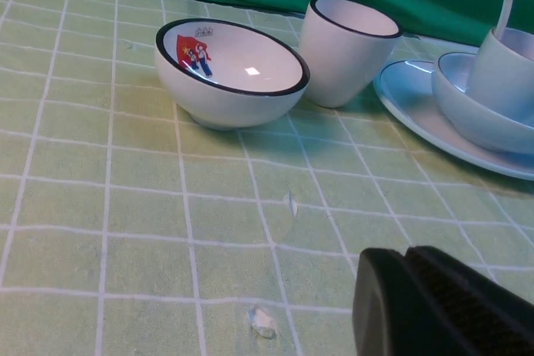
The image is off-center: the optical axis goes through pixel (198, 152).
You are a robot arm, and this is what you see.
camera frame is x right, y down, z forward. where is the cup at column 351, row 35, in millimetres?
[115, -87, 396]

